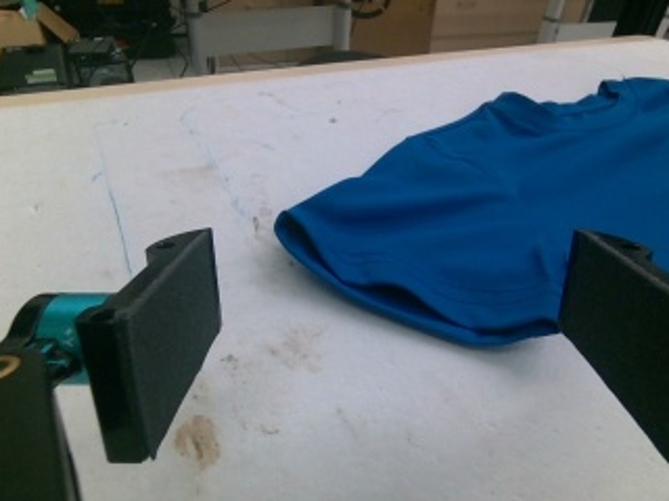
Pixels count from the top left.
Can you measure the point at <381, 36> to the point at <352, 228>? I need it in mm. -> Roughly 2221 mm in a straight line.
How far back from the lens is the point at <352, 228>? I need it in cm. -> 21.0 cm, roughly.
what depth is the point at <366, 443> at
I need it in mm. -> Around 132 mm.
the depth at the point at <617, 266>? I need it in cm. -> It's about 8.3 cm away.
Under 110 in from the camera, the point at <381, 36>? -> yes
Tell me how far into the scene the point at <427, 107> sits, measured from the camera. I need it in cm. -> I'd say 33.8 cm.
